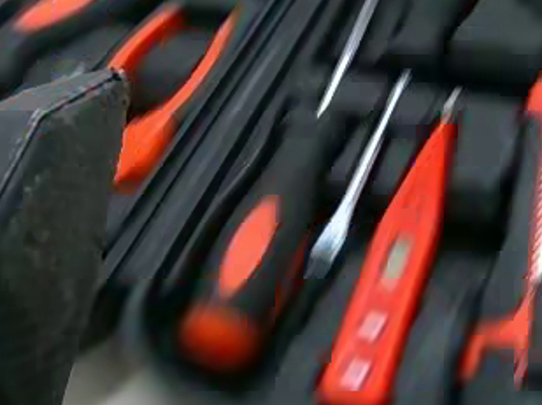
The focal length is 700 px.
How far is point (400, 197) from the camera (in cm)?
20.2
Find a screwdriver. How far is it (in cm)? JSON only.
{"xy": [356, 384], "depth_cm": 16.4}
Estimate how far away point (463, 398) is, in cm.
16.4
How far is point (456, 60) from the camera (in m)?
0.244
